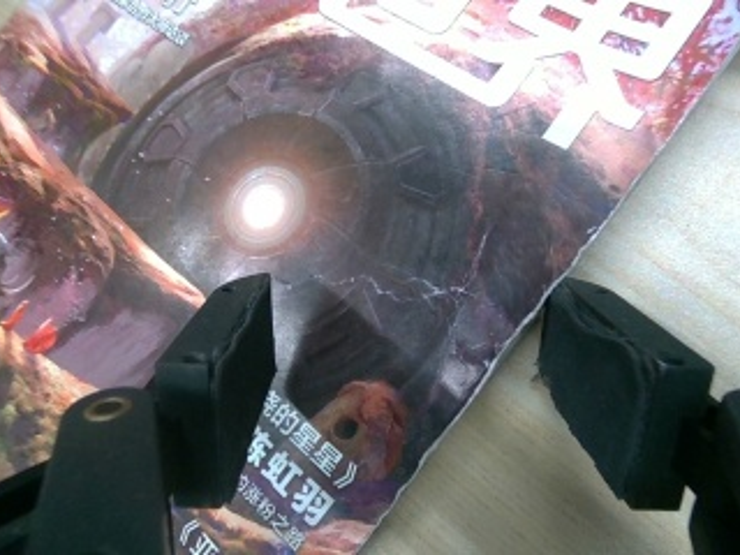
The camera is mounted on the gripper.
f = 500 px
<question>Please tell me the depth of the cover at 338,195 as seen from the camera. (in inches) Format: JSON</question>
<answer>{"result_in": 4.9}</answer>
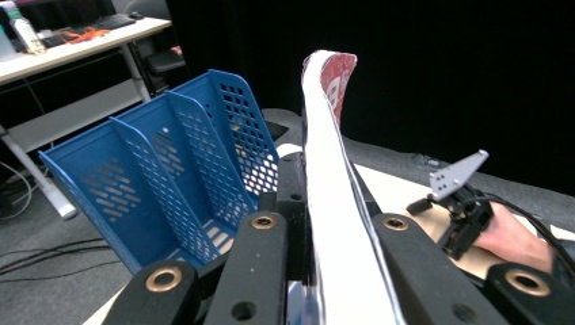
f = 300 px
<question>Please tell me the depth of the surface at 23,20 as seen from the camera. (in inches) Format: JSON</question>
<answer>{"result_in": 48.9}</answer>
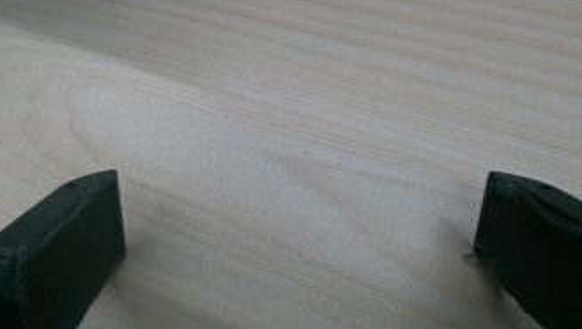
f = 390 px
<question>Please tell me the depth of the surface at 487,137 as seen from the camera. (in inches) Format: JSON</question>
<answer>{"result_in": 4.7}</answer>
